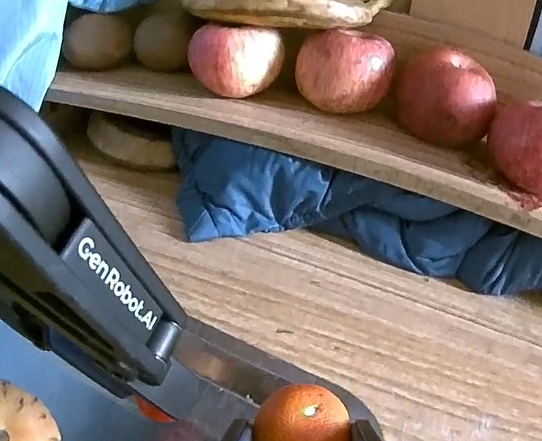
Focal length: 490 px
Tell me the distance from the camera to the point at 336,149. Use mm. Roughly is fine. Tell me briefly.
Looks like 291 millimeters.
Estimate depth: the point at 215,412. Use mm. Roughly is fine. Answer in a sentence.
The camera is 212 millimeters from the point at 215,412.
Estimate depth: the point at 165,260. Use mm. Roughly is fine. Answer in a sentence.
It's 300 millimeters away.
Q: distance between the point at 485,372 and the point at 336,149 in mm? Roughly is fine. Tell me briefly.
Around 154 millimeters.
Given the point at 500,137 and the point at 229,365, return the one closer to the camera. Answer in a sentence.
The point at 229,365 is nearer the lens.
